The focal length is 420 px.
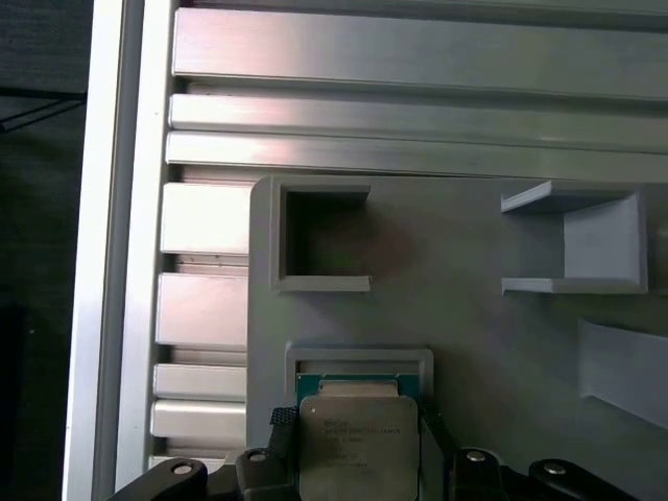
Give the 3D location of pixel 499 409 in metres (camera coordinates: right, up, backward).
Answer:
(0.071, -0.065, -0.174)

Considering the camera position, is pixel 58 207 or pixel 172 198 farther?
pixel 58 207

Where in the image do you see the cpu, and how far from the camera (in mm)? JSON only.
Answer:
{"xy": [357, 450], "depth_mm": 139}

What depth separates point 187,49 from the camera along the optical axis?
185 millimetres

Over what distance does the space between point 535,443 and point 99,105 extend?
24.0 centimetres

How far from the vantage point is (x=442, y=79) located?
186 millimetres

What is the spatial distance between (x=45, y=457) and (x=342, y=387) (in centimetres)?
118.1

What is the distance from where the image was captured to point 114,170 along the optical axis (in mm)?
183

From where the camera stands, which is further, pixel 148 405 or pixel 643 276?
pixel 148 405

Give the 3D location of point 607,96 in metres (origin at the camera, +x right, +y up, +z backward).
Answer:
(0.125, 0.072, -0.186)

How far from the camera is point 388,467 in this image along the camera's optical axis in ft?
0.45

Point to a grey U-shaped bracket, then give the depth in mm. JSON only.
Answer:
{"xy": [600, 245], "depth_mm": 154}

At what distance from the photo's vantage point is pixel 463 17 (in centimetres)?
18.9

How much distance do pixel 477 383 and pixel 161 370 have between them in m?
0.14

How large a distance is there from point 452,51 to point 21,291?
46.74 inches

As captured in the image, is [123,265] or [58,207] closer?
[123,265]

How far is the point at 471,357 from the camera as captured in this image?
17.4cm

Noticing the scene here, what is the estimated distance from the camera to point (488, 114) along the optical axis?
0.19m

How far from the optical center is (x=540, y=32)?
0.19 meters
